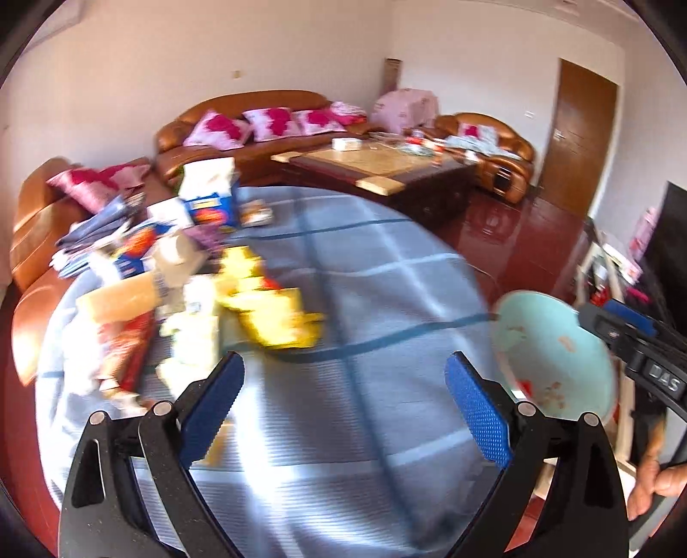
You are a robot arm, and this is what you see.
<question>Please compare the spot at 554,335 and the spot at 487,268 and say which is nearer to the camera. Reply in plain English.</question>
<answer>Looks like the spot at 554,335.</answer>
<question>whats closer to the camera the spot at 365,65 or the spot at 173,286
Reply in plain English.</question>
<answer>The nearer one is the spot at 173,286.</answer>
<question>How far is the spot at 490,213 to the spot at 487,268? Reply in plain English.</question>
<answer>approx 941 millimetres</answer>
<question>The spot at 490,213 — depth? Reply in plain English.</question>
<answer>I'd say 2017 millimetres.</answer>
